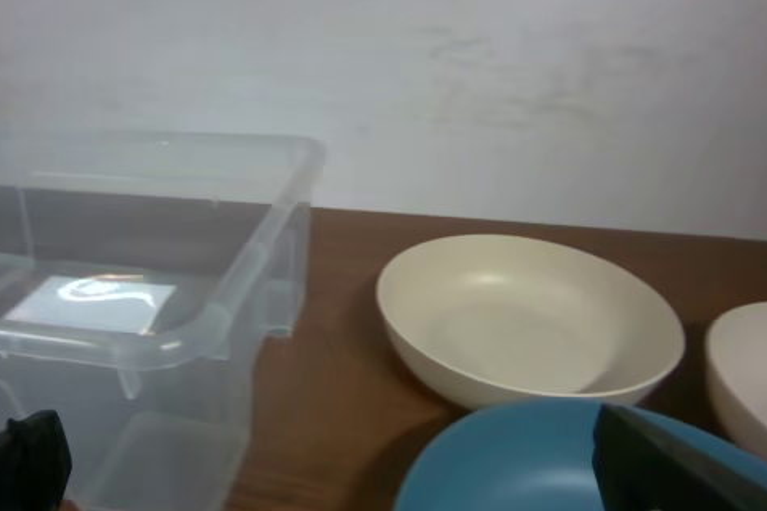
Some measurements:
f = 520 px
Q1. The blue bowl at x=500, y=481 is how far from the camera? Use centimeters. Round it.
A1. 27 centimetres.

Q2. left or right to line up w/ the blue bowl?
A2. Right.

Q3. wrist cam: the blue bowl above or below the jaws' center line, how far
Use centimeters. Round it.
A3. 15 centimetres down.

